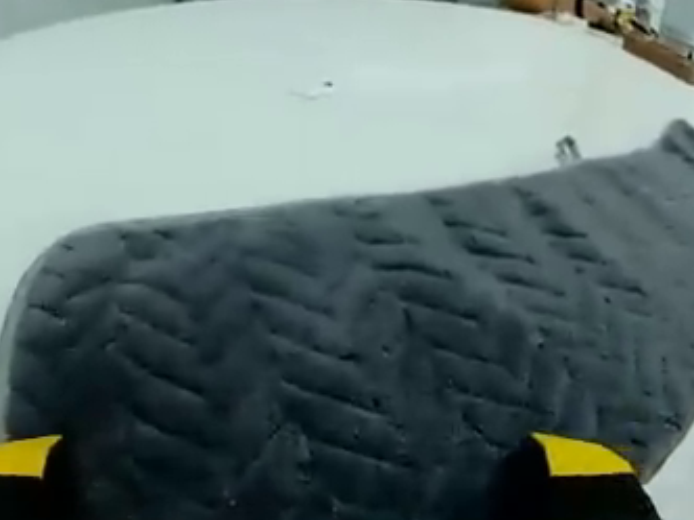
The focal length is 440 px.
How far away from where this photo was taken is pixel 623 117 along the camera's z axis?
0.435 m

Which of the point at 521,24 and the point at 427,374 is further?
the point at 521,24

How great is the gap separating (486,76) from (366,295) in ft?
1.357

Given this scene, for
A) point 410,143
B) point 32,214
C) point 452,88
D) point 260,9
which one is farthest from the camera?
point 260,9

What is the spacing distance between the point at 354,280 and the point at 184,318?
0.052 metres

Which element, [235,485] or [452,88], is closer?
[235,485]

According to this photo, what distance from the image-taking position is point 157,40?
476mm

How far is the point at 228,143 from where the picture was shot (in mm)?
267

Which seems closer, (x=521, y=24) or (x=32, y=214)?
(x=32, y=214)

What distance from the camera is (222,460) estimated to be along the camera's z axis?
94 millimetres

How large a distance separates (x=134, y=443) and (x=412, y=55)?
498mm

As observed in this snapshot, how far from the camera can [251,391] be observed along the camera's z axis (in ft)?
0.352

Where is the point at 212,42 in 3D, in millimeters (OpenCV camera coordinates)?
(-154, -258, 462)

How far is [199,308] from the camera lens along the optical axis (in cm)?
12.2

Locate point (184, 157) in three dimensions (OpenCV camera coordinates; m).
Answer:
(-0.097, -0.062, 0.250)

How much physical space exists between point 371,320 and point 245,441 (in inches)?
1.94

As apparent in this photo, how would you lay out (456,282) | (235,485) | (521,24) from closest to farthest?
(235,485) < (456,282) < (521,24)

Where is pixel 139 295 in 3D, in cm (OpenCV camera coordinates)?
(-6.2, 1.1, 12.2)

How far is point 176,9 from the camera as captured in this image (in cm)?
65.8

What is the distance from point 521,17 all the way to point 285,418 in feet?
4.055

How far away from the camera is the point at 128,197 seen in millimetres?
213

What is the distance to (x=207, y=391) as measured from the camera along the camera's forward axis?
10.5 centimetres

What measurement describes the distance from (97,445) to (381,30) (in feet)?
2.037
